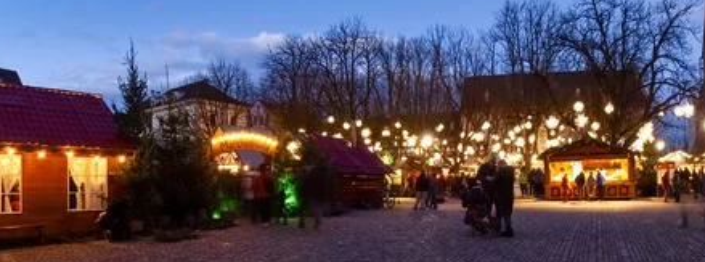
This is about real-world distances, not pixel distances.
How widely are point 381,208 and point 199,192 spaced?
12030 mm

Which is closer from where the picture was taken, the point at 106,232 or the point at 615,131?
the point at 106,232

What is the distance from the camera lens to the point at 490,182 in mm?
16354

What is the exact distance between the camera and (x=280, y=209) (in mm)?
21706

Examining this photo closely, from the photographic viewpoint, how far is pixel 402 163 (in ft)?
157

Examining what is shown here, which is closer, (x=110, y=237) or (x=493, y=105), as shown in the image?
(x=110, y=237)

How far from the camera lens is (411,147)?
49399 millimetres

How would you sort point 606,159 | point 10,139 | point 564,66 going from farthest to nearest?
point 564,66 > point 606,159 > point 10,139

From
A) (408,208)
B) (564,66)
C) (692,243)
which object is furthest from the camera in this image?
(564,66)

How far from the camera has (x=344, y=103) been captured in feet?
172

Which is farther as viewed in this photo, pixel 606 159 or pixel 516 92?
pixel 516 92

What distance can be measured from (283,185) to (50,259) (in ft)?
29.6

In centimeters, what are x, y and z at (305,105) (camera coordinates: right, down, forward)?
(-310, -172, 5210)

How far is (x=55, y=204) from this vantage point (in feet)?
59.0

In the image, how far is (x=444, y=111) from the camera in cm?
5085

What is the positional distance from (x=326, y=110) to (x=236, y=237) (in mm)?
35876

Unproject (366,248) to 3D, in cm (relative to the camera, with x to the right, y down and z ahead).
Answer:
(27, 217, 1432)

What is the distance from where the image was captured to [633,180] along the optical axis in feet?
124

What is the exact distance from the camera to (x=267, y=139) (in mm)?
27544

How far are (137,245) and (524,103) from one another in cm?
3614

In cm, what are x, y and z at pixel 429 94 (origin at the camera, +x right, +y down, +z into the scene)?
(508, -243, 5088)

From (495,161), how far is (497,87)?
114ft

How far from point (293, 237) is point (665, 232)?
8181 mm
